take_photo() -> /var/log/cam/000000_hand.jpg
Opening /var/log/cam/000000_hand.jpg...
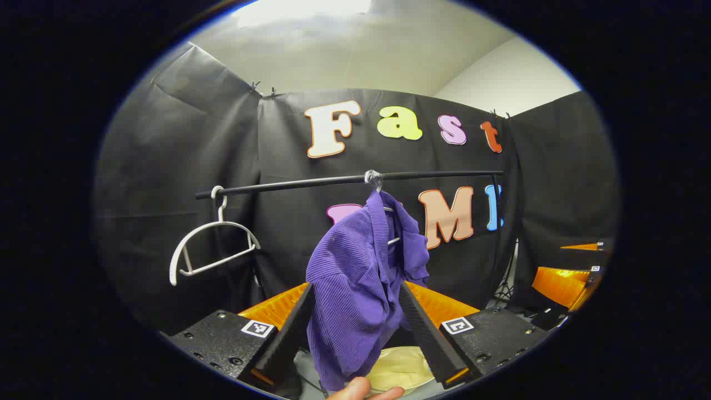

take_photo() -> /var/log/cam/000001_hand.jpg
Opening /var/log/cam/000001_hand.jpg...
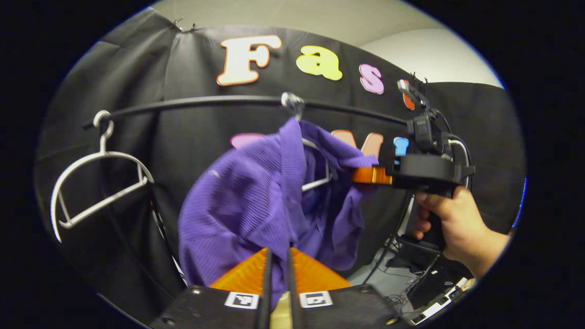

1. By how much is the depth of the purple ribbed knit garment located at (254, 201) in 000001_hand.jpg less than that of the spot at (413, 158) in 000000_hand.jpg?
0.600 metres
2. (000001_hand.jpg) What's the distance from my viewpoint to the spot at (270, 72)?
About 0.570 metres
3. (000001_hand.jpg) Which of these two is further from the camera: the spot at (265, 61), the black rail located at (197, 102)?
The spot at (265, 61)
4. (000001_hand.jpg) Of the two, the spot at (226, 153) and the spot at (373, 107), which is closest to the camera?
The spot at (226, 153)
